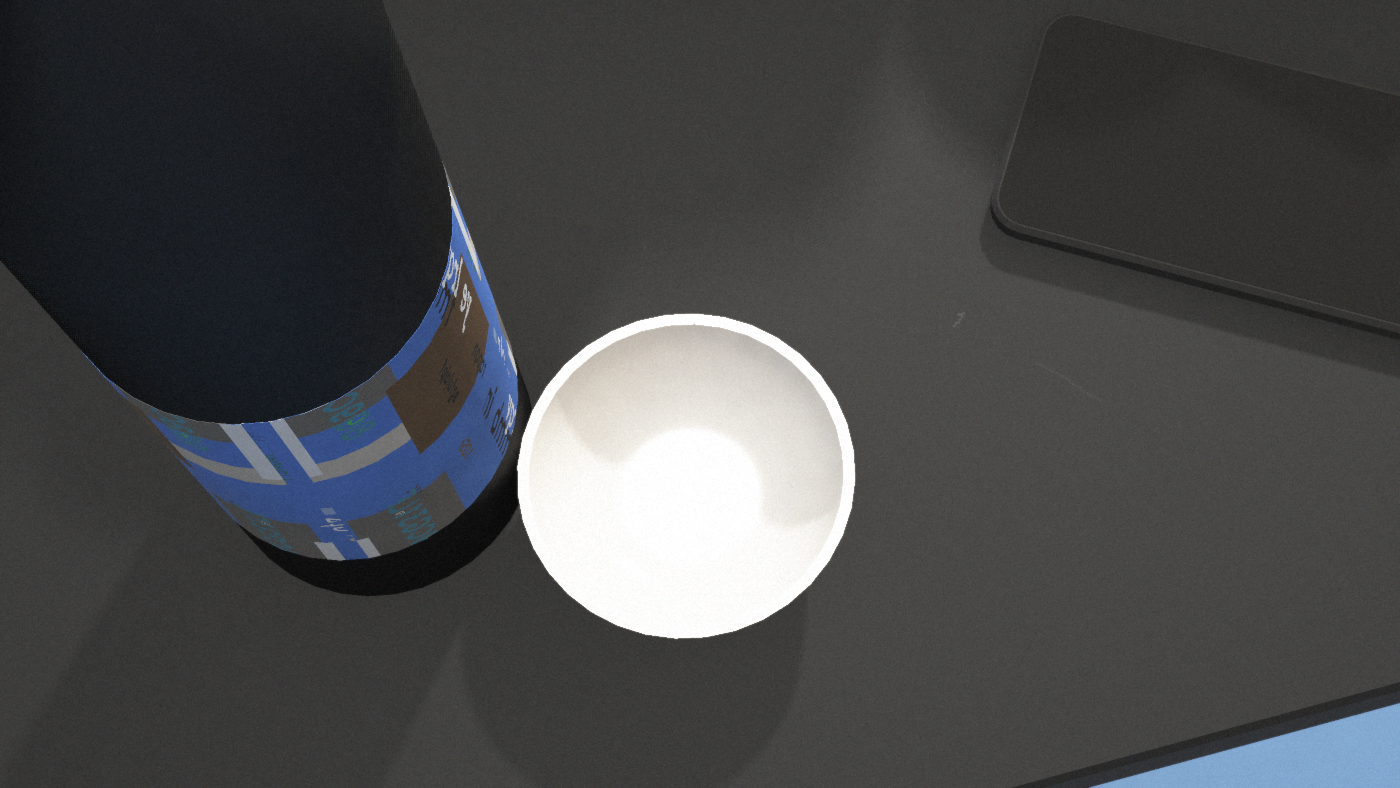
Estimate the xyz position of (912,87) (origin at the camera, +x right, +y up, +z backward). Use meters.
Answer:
(0.062, 0.089, -0.676)

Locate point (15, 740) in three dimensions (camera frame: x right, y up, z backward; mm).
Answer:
(-185, -94, -627)

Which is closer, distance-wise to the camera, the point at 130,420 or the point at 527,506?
the point at 527,506

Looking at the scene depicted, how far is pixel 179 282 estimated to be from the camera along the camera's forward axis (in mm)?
414

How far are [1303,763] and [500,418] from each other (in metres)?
0.939

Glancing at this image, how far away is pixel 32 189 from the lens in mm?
403

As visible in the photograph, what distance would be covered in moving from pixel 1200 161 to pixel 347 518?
26.3 centimetres

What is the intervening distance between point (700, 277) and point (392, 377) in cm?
17.7

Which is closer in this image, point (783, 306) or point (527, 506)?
point (527, 506)

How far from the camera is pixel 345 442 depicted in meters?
0.513

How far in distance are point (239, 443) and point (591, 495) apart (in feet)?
0.498

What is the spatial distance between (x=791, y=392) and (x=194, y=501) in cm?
16.9

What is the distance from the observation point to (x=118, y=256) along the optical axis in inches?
16.11

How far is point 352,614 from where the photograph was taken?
0.634m

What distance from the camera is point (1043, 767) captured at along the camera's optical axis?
2.007ft

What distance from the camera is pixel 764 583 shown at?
619 mm

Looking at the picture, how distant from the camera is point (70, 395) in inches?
25.91

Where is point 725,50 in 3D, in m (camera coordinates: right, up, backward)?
(0.007, 0.101, -0.683)

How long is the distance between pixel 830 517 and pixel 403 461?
12.8 cm

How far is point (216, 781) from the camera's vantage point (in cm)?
62.1
